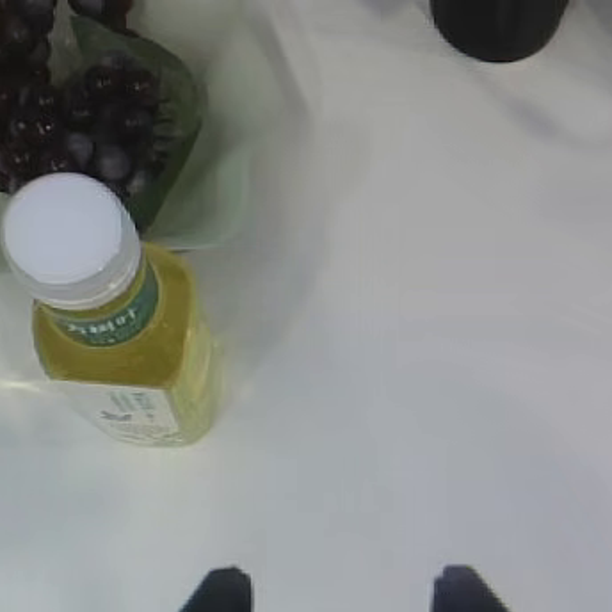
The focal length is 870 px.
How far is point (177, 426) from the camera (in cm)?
41.3
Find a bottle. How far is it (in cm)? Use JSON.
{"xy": [123, 342], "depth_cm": 32.3}
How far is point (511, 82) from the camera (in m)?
0.528
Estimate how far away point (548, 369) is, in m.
0.484
